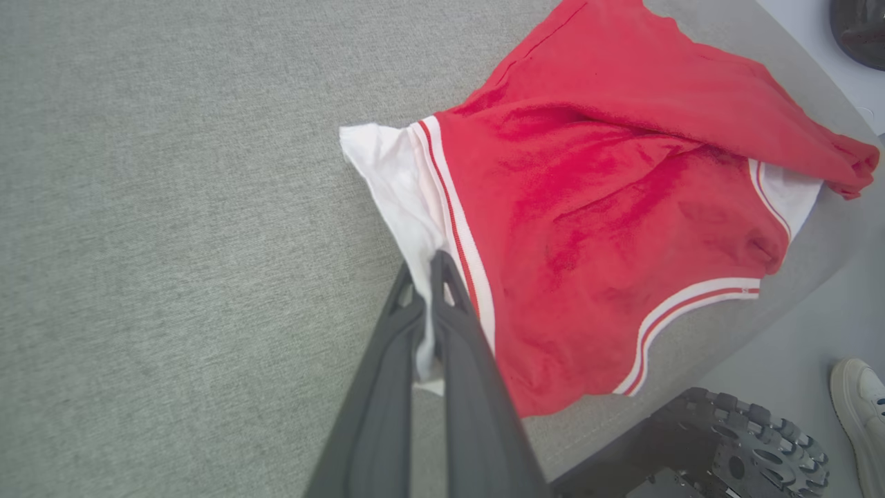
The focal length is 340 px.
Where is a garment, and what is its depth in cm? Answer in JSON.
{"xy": [616, 209], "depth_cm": 21.9}
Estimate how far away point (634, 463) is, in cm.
41.2
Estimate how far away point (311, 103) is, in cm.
20.2
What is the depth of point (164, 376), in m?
0.141
